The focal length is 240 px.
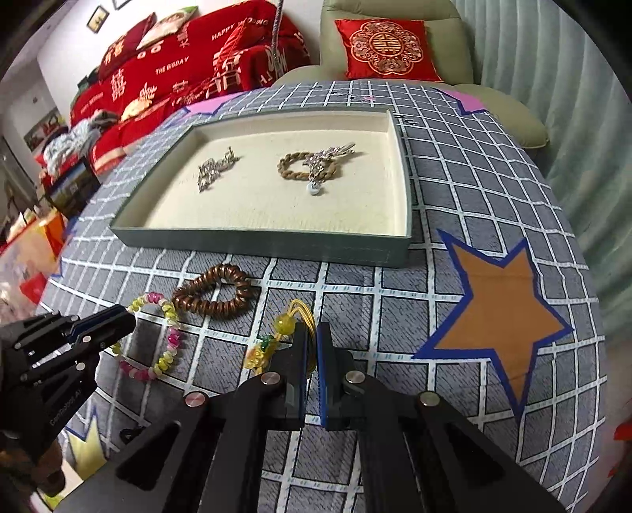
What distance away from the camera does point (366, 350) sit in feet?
0.462

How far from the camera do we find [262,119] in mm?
281

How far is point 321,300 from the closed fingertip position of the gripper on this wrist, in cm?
3.7

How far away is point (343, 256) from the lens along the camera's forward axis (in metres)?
0.164

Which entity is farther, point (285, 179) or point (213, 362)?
point (285, 179)

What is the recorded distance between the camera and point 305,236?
0.152 metres

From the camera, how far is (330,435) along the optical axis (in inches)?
4.60

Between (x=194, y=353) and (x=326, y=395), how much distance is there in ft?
0.405

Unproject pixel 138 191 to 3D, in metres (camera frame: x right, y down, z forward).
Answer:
(-0.207, -0.096, 0.231)

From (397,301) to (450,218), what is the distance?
0.098 metres

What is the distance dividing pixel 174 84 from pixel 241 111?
1.459 meters

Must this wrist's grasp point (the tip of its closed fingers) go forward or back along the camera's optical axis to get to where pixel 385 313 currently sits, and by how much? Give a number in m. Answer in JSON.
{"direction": "forward", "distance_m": 0.021}

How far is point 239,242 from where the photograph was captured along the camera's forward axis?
0.173 metres

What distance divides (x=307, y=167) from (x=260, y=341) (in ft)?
0.583

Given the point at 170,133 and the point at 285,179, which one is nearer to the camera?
the point at 285,179

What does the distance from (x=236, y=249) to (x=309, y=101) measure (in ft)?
1.092

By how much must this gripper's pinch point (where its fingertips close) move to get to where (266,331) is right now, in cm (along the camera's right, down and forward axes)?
(-3.0, 0.4, 2.7)

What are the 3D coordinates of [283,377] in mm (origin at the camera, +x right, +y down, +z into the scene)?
(-8, 36, 75)

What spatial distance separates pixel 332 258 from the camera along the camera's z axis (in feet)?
0.554

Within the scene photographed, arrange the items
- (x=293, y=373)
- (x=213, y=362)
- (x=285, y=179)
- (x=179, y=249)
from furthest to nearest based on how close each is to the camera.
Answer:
(x=285, y=179), (x=179, y=249), (x=213, y=362), (x=293, y=373)

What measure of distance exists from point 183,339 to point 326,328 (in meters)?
0.113

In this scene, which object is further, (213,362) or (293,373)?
(213,362)

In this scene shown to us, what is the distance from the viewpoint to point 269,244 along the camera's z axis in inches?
6.58

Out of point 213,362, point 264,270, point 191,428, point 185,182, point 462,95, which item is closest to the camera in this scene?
point 191,428

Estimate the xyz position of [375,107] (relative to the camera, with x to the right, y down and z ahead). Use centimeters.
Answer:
(8.1, -19.8, 24.1)

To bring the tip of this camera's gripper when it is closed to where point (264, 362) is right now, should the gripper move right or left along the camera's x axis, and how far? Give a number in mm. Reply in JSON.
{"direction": "left", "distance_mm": 28}

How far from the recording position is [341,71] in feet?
2.495
